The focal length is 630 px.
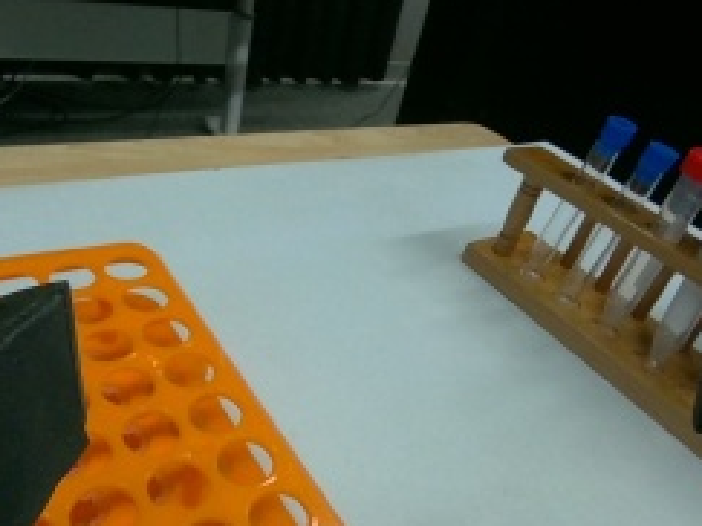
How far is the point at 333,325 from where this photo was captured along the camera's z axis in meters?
0.346

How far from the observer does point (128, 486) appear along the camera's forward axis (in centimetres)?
18.0

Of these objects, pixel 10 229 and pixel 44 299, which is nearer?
pixel 44 299

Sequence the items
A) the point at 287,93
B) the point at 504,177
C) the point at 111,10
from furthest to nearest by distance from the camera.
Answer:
the point at 287,93
the point at 111,10
the point at 504,177

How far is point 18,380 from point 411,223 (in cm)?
41.0

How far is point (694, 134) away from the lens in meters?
1.049

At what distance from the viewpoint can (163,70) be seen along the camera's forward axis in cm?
224.7

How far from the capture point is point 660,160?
0.341 metres

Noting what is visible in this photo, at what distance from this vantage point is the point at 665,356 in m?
0.360

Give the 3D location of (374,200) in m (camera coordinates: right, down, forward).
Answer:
(0.017, -0.048, 0.489)

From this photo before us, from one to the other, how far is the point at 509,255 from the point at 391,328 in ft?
0.387

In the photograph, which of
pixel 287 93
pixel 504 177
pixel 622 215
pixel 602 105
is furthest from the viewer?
pixel 287 93

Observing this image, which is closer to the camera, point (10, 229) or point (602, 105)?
point (10, 229)

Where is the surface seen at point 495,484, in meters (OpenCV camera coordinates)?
(0.064, 0.099, 0.279)

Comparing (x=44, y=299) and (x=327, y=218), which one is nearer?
(x=44, y=299)

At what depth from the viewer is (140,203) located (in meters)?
0.403

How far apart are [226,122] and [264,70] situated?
613 mm

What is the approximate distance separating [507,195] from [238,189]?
242 millimetres

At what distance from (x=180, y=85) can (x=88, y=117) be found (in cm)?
47.1

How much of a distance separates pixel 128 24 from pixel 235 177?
143.5 cm

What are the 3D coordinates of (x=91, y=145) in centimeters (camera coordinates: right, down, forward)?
(-20.9, -9.4, 50.0)

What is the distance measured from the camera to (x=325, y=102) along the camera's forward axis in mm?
2508

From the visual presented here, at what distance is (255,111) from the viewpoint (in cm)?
226.5
